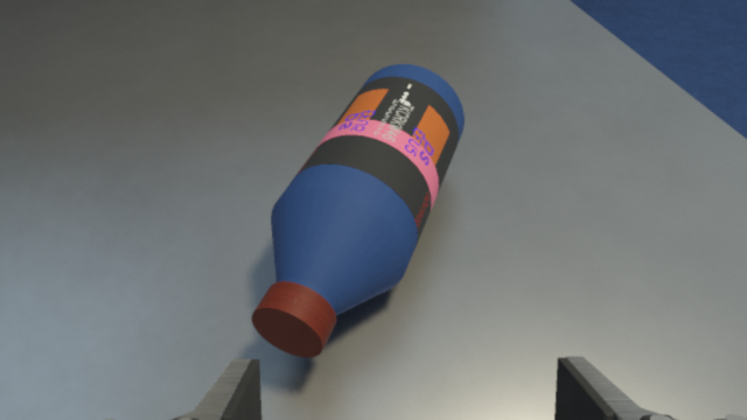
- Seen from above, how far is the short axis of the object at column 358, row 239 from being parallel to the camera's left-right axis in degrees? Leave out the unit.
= 21
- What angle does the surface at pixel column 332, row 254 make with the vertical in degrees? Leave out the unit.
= 51
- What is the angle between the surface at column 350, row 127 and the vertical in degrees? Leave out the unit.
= 72
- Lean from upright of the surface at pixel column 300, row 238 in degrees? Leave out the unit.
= 54
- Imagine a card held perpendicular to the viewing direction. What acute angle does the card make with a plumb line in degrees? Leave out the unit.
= 43
